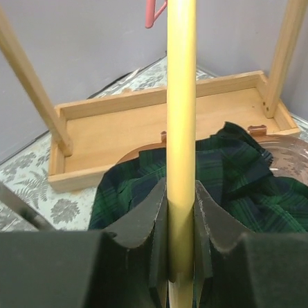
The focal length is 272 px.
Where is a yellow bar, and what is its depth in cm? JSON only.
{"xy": [181, 88], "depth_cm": 10.3}
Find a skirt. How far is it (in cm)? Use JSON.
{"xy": [244, 185], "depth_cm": 39.7}
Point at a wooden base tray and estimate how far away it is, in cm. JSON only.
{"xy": [134, 122], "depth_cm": 71.2}
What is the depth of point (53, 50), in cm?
65.1
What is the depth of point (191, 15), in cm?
10.4
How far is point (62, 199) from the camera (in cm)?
59.2
